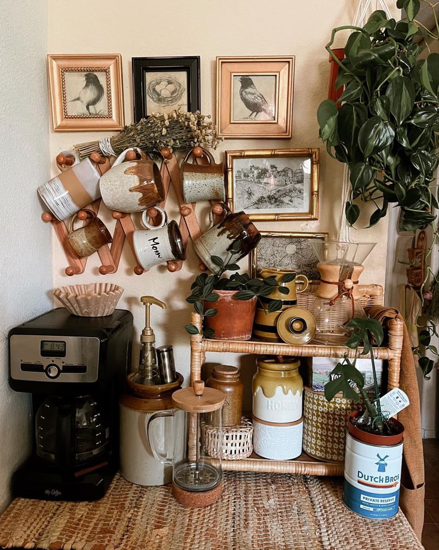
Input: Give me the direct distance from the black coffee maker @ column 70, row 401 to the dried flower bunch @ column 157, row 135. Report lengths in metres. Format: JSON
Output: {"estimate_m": 0.534}
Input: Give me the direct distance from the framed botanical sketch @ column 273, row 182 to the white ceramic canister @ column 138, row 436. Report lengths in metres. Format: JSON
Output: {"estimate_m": 0.571}
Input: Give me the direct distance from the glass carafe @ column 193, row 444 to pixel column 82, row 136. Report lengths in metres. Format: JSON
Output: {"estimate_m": 0.665}
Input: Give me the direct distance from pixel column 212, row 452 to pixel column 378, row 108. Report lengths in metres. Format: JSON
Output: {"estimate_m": 0.683}
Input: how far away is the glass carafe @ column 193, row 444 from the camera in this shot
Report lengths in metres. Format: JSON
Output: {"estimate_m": 1.205}
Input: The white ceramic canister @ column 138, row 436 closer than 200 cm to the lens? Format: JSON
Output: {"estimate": true}
